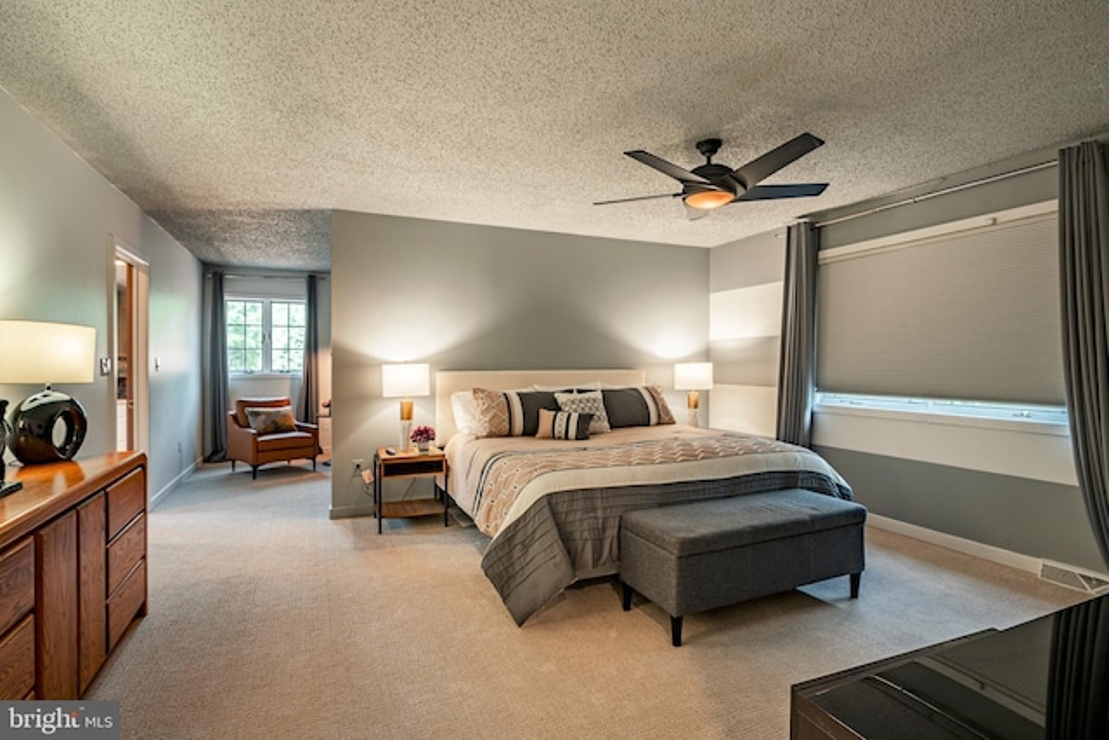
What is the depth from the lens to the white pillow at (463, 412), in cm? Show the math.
Opposite edges: (460, 391), (468, 434)
Physical span across the view: about 36.6 cm
Span in pixels = sqrt((468 - 460)^2 + (434 - 391)^2) = 44 px
Focal length: about 540 px
Depth = focal length * physical span / span in pixels = 540 * 36.6 / 44 = 449.2 cm
